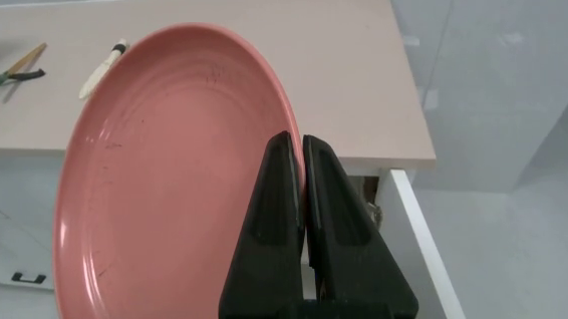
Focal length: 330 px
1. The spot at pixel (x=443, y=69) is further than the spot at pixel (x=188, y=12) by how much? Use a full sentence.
The extra depth of the spot at pixel (x=443, y=69) over the spot at pixel (x=188, y=12) is 5.9 inches.
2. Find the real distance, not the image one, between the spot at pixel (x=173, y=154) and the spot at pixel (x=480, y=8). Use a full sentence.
In the real scene, the spot at pixel (x=173, y=154) and the spot at pixel (x=480, y=8) are separated by 36.4 inches, point to point.
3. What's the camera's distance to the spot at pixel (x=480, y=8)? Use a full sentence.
In this image, the depth of the spot at pixel (x=480, y=8) is roughly 32.5 inches.
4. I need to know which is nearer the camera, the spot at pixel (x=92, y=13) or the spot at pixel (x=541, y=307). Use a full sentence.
Checking the spot at pixel (x=92, y=13) against the spot at pixel (x=541, y=307), the one with less depth is the spot at pixel (x=92, y=13).
